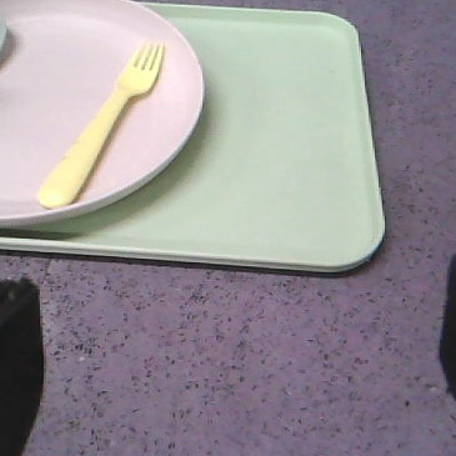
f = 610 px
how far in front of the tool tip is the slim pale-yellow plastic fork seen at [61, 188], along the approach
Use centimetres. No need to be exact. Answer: 24 centimetres
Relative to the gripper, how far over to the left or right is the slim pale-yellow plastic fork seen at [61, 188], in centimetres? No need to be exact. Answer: left by 10 centimetres
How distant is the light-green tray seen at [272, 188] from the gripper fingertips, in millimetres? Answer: 263 millimetres
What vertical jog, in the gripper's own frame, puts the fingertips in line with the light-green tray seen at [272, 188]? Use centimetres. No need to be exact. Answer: down by 8 centimetres
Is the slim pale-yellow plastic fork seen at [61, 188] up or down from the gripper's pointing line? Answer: down
